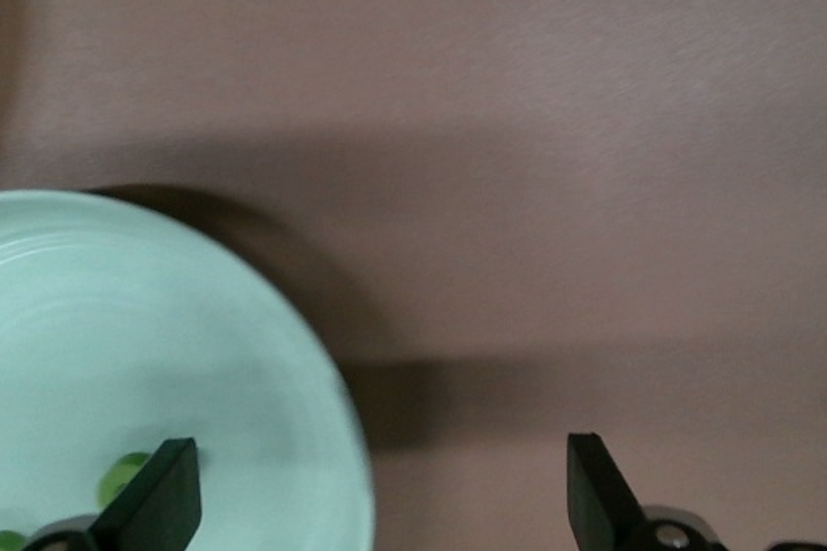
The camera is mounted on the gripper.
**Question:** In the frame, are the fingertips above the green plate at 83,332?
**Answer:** no

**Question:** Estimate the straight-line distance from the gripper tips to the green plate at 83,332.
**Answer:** 11.7 centimetres

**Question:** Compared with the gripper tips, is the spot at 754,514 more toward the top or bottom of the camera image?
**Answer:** bottom

